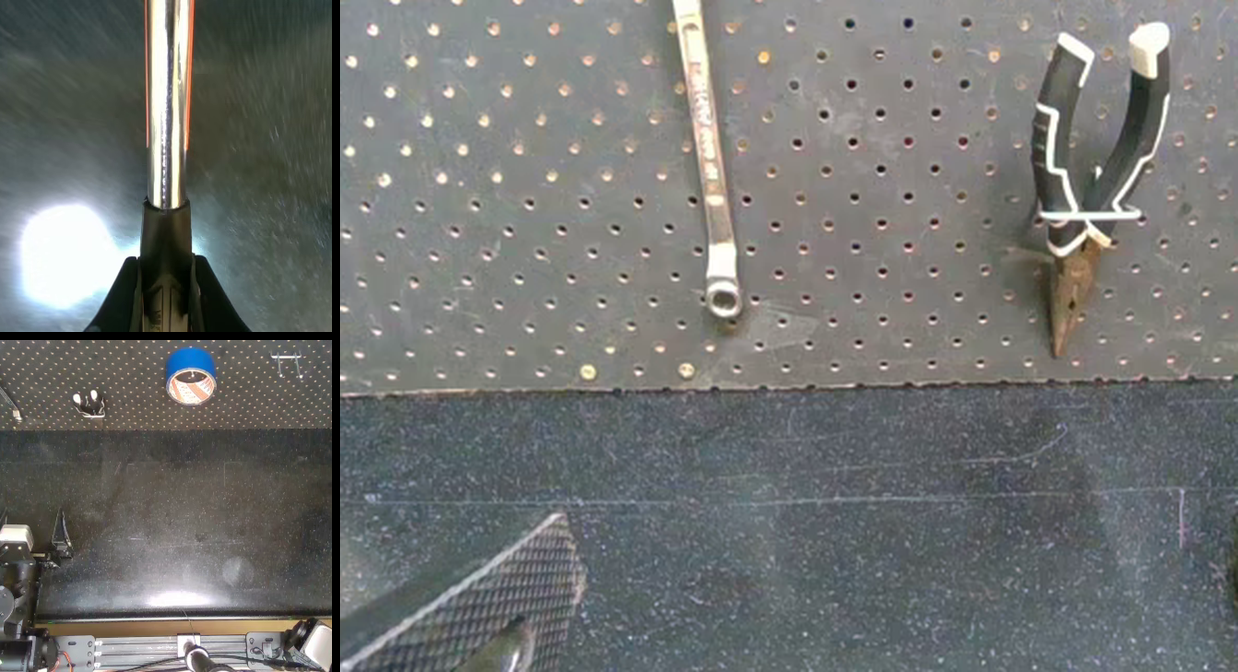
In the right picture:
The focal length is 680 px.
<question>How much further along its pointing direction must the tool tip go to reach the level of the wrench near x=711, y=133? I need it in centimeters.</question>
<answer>Approximately 23.1 cm</answer>
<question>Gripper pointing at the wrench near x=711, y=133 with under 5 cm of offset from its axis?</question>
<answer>No</answer>
